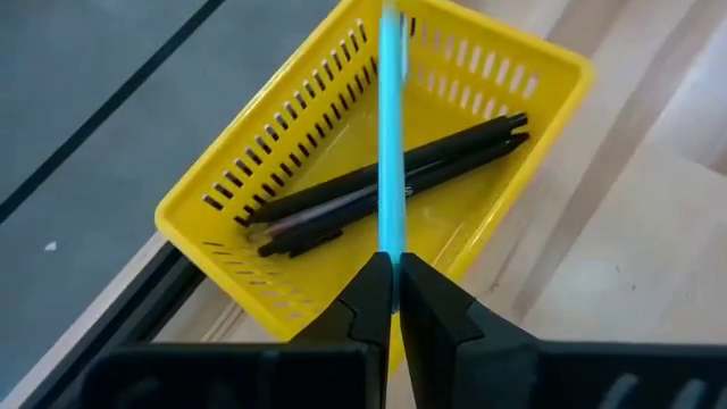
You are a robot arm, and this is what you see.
Q: What's the z-distance of the teal pencil located at x=392, y=114 from the camera? Tell me briefly.
A: From the viewpoint of this photo, the teal pencil located at x=392, y=114 is 11.6 cm away.
Q: How much farther into the scene does pixel x=304, y=173 lie than pixel x=303, y=71? Tell me briefly.
A: How much farther pixel x=304, y=173 is than pixel x=303, y=71 from the camera: 3.5 cm.
Q: Looking at this photo, what's the depth of the yellow bin located at x=228, y=243? Tell me briefly.
A: Looking through the camera, the yellow bin located at x=228, y=243 is about 17.3 cm away.
